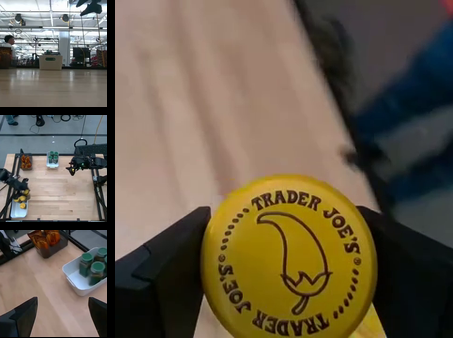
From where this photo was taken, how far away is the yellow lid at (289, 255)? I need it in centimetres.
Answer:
8.0 centimeters
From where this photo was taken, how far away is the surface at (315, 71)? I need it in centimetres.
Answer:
43.8 centimeters
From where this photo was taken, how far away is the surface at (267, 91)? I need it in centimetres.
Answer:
40.3 centimeters
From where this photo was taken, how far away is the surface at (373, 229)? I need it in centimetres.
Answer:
9.0 centimeters
